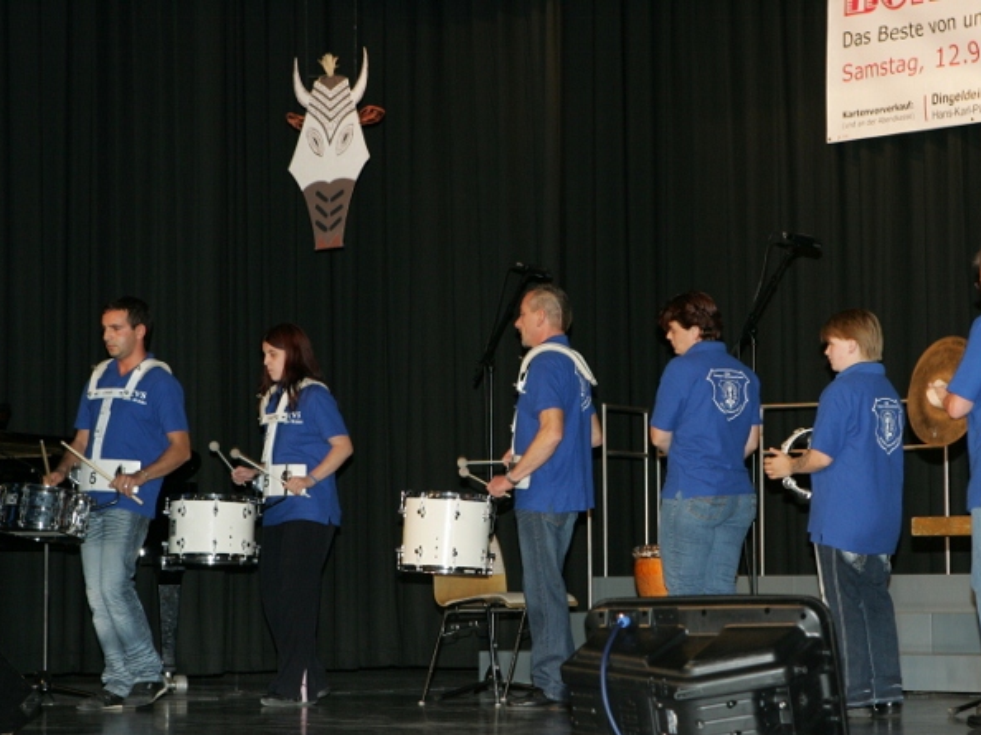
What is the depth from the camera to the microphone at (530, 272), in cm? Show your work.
Edges: (510, 267), (552, 279)
Actual size parallel to the image plane: about 20.8 cm
Size in pixels = sqrt((552 - 510)^2 + (279 - 267)^2) = 44 px
Focal length: about 1470 px
Depth = focal length * actual size / size in pixels = 1470 * 20.8 / 44 = 694.9 cm
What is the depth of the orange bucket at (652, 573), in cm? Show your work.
Edges: (643, 545), (652, 597)
Actual size parallel to the image plane: about 25.8 cm
Size in pixels = sqrt((652 - 643)^2 + (597 - 545)^2) = 53 px
Depth = focal length * actual size / size in pixels = 1470 * 25.8 / 53 = 715.6 cm
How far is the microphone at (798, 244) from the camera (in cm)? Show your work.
Edges: (774, 241), (822, 252)
Actual size parallel to the image plane: about 23.4 cm
Size in pixels = sqrt((822 - 774)^2 + (252 - 241)^2) = 49 px
Depth = focal length * actual size / size in pixels = 1470 * 23.4 / 49 = 702.0 cm
